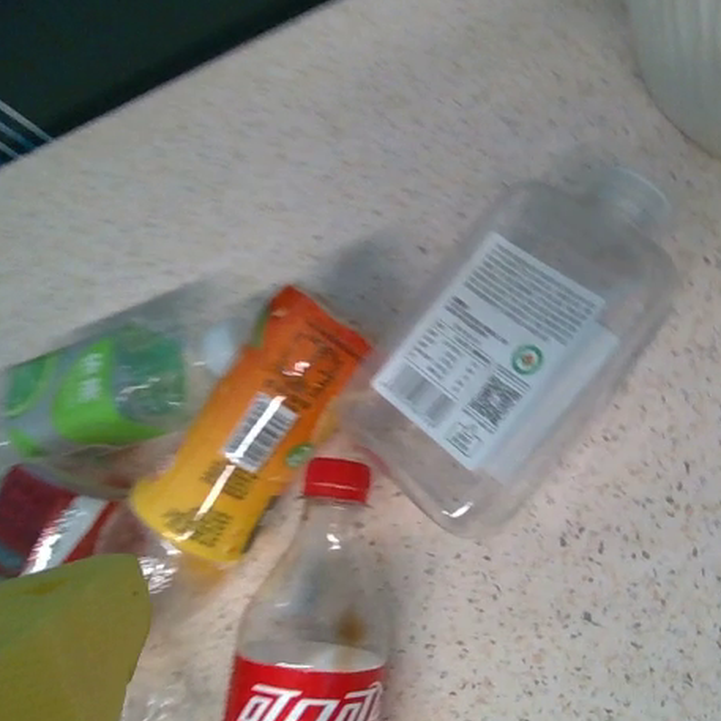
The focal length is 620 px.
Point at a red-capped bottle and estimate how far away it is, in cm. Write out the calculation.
Location: (316, 625)
Edge pixels: (258, 590), (387, 606)
Span in pixels = √((387 - 258)² + (606 - 590)²) = 130 px
True span ≈ 5.5 cm
Distance = focal length · true span / span in pixels = 620 · 5.5 / 130 = 26.2 cm
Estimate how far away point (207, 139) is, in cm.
42.8
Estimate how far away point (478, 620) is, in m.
0.267
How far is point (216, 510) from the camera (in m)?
0.270
